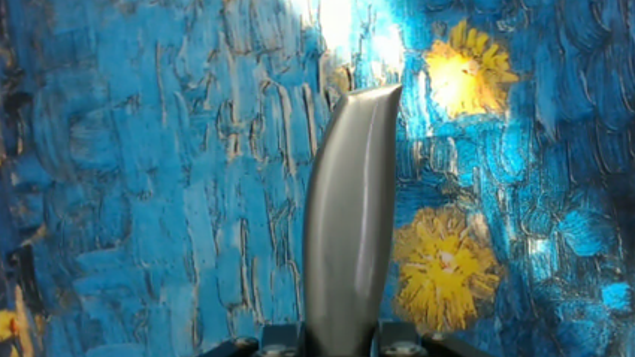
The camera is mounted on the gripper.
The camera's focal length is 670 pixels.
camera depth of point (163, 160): 36 cm
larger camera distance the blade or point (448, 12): point (448, 12)
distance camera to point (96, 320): 37 cm
